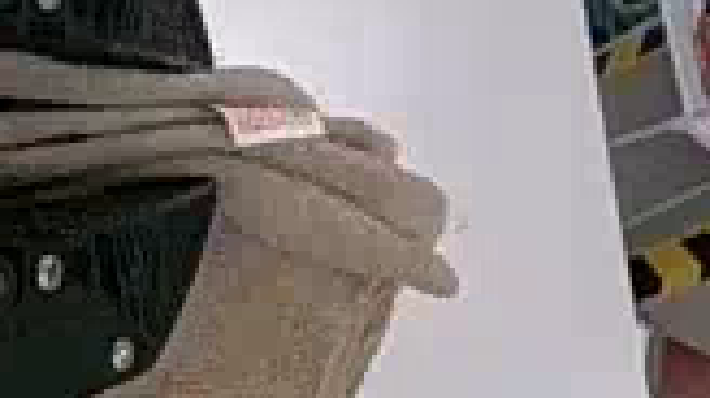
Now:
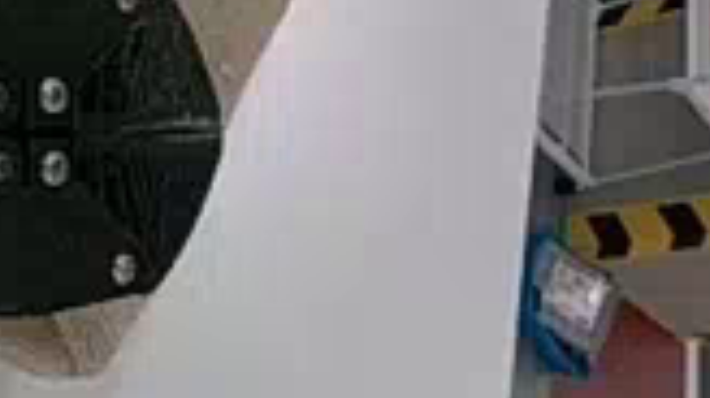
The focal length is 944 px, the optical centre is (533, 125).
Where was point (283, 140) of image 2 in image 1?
[454, 308]
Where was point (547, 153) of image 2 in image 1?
hidden
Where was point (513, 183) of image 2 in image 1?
[619, 287]
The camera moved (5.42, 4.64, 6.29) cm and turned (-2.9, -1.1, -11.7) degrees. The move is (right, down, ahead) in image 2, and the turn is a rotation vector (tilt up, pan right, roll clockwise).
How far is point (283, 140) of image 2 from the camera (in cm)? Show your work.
In image 1: (454, 308)
Lens distortion: small
With the camera's turn undone = (454, 308) rotated by (2.9, 1.1, 11.7) degrees = (442, 241)
Disparity in x = 442 - 283 = 159 px
Pixels from centre = 442 - 533 = -91 px
Depth = (focal length * move right - pixels from centre * move ahead) / disparity = (944 * 5.42 - (-91) * 6.29) / 159 = (5116.48 - (-572.39)) / 159 = 5688.87 / 159 = 35.8 cm
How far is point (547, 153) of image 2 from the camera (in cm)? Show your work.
In image 1: hidden, so can't triangulate
Depth ≈ 221.7 cm
